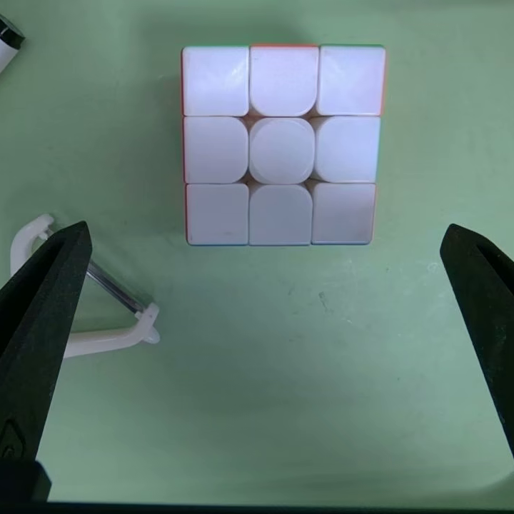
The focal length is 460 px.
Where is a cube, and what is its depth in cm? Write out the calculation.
Location: (280, 142)
Edge pixels: (282, 118), (282, 184)
Apparent size = 184 - 118 = 66 px
Physical size ~ 1.9 cm
Depth = focal length * physical size / apparent size = 460 * 1.9 / 66 = 13.2 cm
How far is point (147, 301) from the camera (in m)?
0.20
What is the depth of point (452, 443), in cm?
22.2
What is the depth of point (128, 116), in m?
0.18
